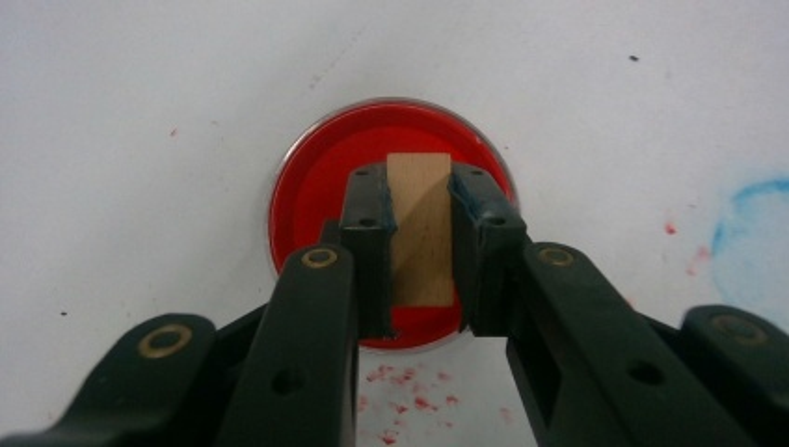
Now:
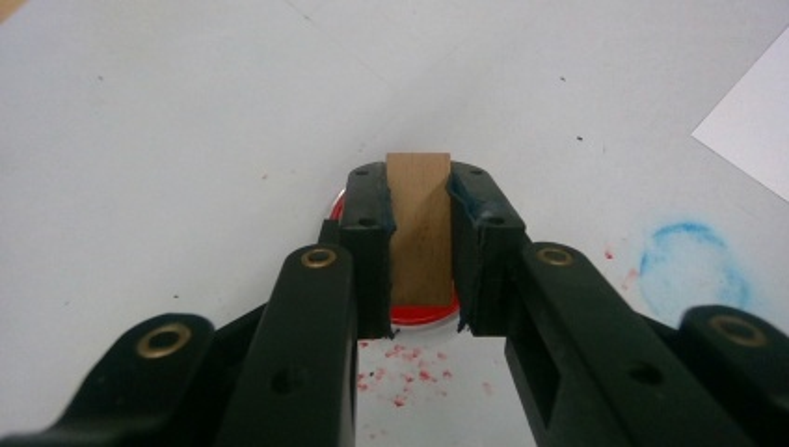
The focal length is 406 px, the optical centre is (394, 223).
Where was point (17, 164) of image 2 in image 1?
out of view
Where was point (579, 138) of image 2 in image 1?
[633, 58]
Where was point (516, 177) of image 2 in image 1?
[542, 121]
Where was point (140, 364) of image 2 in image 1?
on the gripper
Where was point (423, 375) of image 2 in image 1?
[419, 402]
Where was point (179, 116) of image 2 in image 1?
[28, 39]
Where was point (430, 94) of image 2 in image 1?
out of view
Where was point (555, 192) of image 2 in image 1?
[597, 141]
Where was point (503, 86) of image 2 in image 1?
out of view
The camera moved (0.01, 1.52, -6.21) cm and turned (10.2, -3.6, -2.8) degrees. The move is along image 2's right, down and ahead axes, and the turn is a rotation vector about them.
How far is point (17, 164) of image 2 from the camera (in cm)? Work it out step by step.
Same point in image 1: out of view, so can't triangulate
Estimated depth ≈ 23.6 cm
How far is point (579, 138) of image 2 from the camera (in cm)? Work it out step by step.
Same point in image 1: (633, 58)
Lens distortion: small
With the camera's turn undone = (633, 58) rotated by (-10.2, 3.6, 2.8) degrees = (661, 145)
Shift in x = 661 - 579 = 82 px
Pixels from centre = 661 - 394 = 267 px
Depth = (focal length × move right - pixels from centre × move ahead) / shift = (406 × 0.01 - 267 × (-6.21)) / 82 = (4.06 - (-1658.07)) / 82 = 1662.13 / 82 = 20.3 cm
